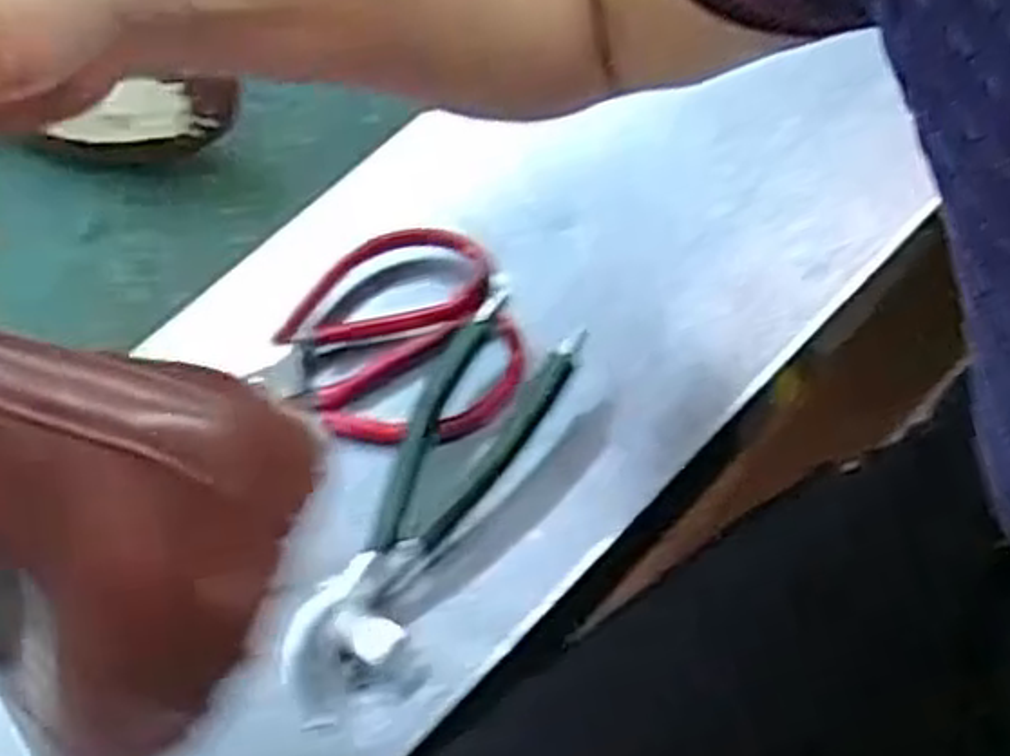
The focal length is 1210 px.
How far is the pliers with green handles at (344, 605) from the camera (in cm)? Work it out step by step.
Opposite edges: (508, 295), (294, 700)
Actual size ≈ 19.4 cm
Apparent size = √((508 - 294)² + (700 - 295)²) = 458 px
Depth = focal length × actual size / apparent size = 1210 × 19.4 / 458 = 51.3 cm
